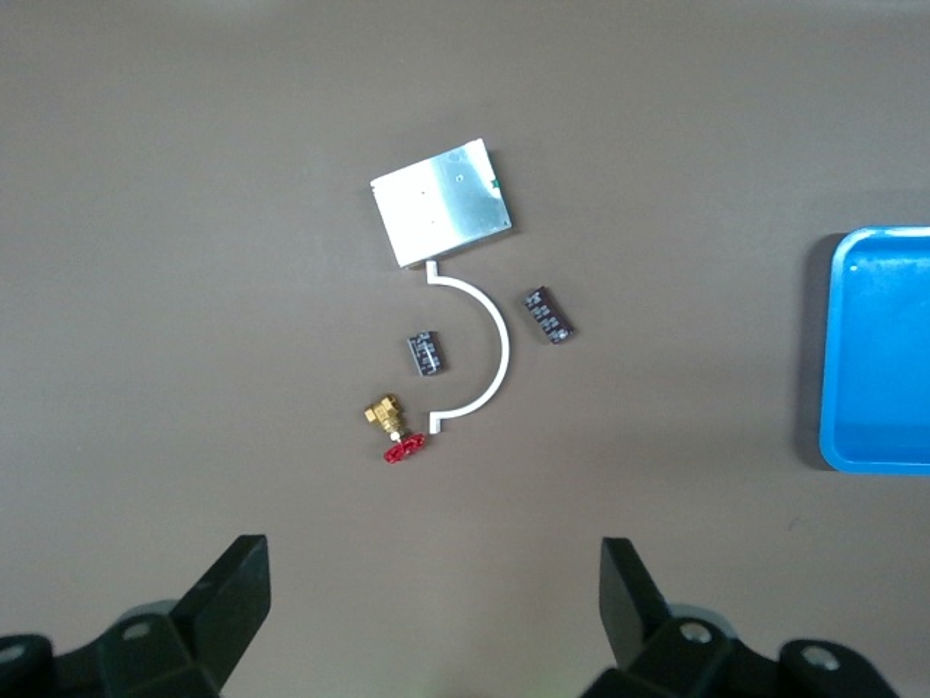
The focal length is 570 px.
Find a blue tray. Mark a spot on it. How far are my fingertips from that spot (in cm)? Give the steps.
Where the fingertips would meet: at (434, 568), depth ≈ 16.4 cm
Blue tray: at (876, 367), depth ≈ 62.0 cm
Ahead = object depth - fingertip depth = 62.0 - 16.4 = 45.6 cm
Right of the fingertips ≈ 46.3 cm
Down from the fingertips ≈ -4.9 cm
Distance = sqrt(ahead^2 + right^2 + down^2) = sqrt(45.6^2 + 46.3^2 + (-4.9)^2) = 65.2 cm
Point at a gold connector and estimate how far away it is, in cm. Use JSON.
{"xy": [385, 413], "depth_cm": 65.4}
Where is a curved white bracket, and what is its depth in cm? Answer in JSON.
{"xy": [433, 279], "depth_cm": 63.1}
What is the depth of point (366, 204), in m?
0.65
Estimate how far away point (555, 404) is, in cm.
65.8
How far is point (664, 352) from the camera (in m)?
0.64
